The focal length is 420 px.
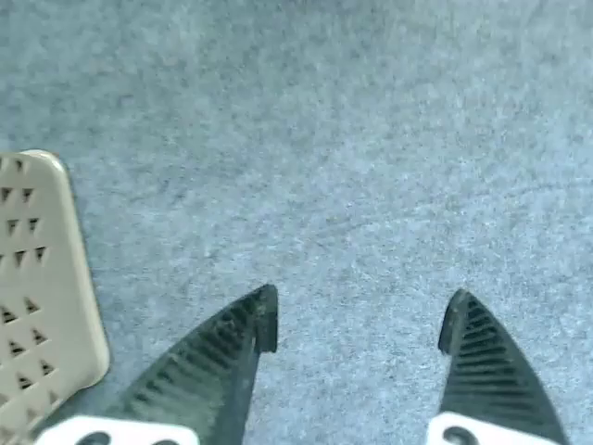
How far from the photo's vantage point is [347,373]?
254 mm

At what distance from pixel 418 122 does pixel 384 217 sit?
5.9 centimetres

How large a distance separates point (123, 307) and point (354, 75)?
0.195m

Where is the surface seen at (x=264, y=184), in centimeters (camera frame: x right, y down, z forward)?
(-2.5, -2.3, 24.9)

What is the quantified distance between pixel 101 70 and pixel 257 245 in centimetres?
13.8

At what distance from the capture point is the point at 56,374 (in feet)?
0.696

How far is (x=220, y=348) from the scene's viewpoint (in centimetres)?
10.0

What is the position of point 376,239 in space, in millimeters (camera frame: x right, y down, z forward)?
(42, 9, 250)

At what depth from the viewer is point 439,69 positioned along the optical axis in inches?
9.70

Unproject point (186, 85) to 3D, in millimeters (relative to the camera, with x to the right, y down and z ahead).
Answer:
(-71, -82, 248)

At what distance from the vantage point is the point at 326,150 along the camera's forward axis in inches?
9.76

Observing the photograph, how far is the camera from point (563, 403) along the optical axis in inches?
9.95

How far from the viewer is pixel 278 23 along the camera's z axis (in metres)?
0.246

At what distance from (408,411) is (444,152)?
15.7 cm

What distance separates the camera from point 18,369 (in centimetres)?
18.9

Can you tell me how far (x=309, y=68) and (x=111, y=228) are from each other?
151 millimetres

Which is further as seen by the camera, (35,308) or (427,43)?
(427,43)

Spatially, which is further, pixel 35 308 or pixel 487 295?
pixel 487 295

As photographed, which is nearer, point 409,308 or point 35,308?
point 35,308

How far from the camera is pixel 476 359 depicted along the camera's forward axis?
9.6 cm

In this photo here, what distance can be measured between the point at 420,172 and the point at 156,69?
0.550 ft
